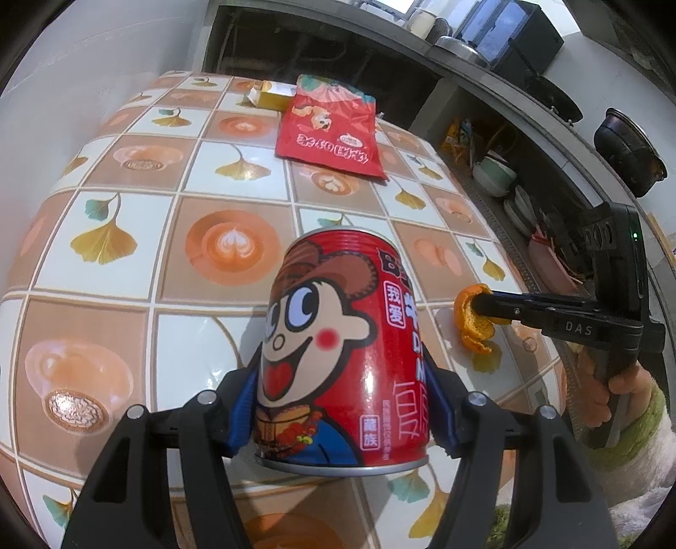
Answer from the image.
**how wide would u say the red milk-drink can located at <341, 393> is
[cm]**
5.7 centimetres

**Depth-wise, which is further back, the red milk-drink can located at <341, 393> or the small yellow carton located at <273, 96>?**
the small yellow carton

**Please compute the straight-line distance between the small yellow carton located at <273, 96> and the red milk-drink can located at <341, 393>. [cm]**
38.6 centimetres

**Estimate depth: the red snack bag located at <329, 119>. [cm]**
30.9 centimetres

